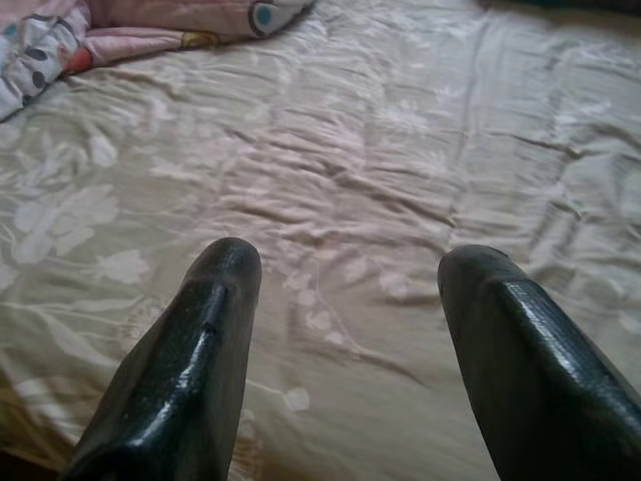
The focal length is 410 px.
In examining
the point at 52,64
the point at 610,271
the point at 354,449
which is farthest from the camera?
the point at 52,64

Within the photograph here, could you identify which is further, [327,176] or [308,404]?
[327,176]

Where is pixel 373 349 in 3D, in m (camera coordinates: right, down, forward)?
(0.048, 0.103, 0.375)

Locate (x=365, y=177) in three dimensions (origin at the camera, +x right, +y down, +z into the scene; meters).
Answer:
(0.056, -0.080, 0.526)

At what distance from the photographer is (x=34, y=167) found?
487mm

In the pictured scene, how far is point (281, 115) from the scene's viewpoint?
598 mm

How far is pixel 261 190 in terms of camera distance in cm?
49.8

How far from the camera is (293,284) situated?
0.417 m

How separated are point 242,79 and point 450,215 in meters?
0.396

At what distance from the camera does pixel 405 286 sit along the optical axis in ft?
1.384

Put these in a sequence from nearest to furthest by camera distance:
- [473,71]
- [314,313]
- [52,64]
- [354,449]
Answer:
[354,449]
[314,313]
[52,64]
[473,71]

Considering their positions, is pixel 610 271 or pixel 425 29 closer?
pixel 610 271

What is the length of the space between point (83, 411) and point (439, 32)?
857mm

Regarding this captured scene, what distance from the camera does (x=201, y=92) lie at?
2.017 ft

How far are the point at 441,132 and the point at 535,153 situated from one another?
0.139 m

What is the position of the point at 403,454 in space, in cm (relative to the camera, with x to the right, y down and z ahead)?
(6.6, 17.4, 32.2)

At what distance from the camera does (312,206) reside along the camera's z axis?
19.20 inches

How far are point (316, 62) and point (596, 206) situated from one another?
0.489 metres

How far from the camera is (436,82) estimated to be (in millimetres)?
689

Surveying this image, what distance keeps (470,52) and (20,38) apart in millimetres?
738

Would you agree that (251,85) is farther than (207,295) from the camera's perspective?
Yes

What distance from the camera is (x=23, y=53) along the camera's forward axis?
558 mm

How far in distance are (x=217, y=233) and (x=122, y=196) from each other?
129 mm
